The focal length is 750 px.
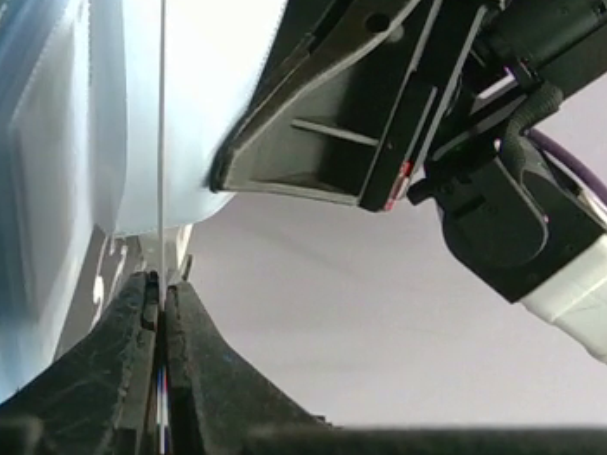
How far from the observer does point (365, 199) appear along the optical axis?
0.29m

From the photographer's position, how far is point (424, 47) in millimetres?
284

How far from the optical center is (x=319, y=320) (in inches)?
30.84

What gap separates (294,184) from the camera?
0.25m

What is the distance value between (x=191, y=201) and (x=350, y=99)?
8.8cm

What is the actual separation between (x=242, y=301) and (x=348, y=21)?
0.55m

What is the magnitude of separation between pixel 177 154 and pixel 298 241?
22.15 inches

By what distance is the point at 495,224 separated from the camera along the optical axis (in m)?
0.36

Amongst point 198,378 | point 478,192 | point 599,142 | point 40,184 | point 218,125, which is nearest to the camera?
point 198,378

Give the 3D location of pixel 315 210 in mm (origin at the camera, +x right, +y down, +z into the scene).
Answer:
(9, -17, 745)

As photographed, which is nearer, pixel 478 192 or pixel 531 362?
pixel 478 192

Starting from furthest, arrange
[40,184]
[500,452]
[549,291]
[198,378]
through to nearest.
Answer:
1. [549,291]
2. [40,184]
3. [198,378]
4. [500,452]

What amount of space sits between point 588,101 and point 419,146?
1.527 ft

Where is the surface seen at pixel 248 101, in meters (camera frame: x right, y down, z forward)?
(-0.017, -0.038, 0.222)

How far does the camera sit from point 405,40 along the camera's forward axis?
0.27 metres

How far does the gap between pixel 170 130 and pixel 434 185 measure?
205mm

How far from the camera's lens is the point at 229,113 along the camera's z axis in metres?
0.21

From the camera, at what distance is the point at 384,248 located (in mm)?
753

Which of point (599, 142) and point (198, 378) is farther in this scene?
point (599, 142)

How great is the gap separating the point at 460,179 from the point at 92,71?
0.740ft

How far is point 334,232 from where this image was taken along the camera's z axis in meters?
0.75

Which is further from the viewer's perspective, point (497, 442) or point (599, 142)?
point (599, 142)

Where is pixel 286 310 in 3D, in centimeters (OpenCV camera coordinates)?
(-2.1, 8.5, 78.2)
